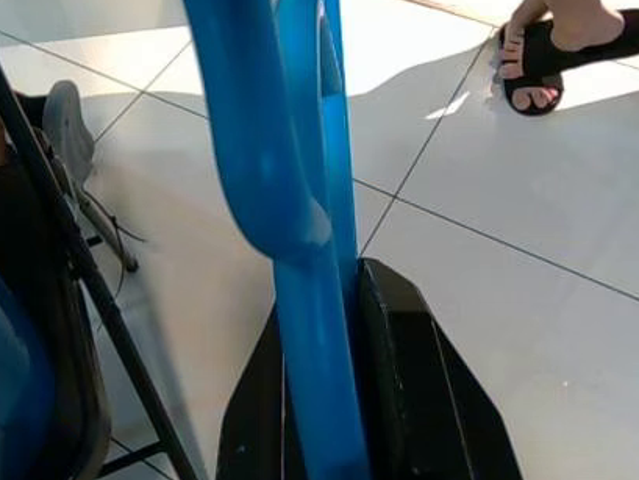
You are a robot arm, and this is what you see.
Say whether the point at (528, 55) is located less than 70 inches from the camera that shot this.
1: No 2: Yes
2
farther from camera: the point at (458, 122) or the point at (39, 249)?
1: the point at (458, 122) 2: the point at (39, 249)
1
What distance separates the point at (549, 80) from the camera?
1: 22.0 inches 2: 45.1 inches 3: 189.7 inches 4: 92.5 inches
2
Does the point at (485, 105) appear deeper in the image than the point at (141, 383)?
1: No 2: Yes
2
